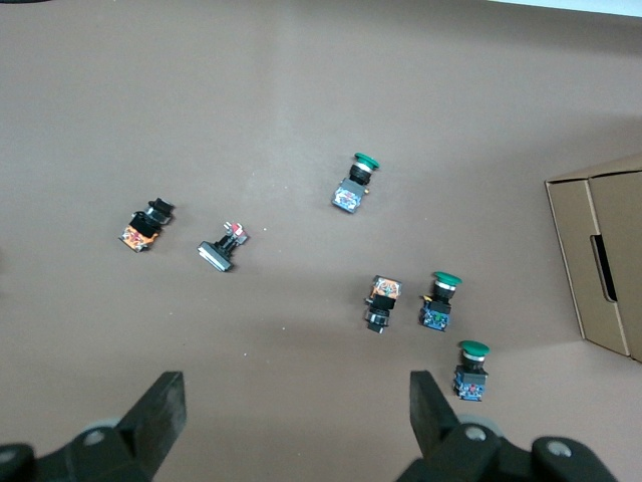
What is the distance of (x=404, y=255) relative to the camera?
554mm

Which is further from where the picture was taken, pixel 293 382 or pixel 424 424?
pixel 293 382

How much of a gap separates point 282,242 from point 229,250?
0.074m

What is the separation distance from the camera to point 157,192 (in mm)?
541

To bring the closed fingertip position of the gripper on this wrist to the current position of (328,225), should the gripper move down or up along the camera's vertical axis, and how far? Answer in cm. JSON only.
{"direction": "up", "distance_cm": 8.4}

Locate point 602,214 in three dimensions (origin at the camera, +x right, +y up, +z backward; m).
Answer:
(0.334, 0.034, -0.460)

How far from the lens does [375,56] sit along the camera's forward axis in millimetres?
538

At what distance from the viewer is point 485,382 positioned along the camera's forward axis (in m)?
0.536

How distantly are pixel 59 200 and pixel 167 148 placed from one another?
16.8 centimetres

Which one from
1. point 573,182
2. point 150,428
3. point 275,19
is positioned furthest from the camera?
point 275,19

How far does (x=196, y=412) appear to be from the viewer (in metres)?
0.559

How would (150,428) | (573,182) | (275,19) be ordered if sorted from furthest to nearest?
(275,19)
(573,182)
(150,428)

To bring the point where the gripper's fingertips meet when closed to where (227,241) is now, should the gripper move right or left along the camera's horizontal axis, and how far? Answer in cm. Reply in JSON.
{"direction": "left", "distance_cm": 12.0}

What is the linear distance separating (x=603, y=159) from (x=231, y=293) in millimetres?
568

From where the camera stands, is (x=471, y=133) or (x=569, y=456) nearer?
(x=569, y=456)

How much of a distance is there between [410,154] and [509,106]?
0.510 ft

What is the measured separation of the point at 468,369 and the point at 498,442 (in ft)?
1.596

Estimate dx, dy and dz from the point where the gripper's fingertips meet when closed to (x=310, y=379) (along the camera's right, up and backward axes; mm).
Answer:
(-8, -137, -396)

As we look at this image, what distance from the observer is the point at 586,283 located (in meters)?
0.524

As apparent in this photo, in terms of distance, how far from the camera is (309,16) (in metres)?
0.533

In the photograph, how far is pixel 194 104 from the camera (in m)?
0.535

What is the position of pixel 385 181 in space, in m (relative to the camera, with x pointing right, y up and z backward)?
(0.087, 0.086, -0.547)

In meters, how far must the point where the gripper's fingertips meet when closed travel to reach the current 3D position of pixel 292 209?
0.398

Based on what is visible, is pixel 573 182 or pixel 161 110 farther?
pixel 161 110

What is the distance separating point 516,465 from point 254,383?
0.504m

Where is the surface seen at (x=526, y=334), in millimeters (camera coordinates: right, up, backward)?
(296, -135, -564)

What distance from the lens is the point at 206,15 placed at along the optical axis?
53.0cm
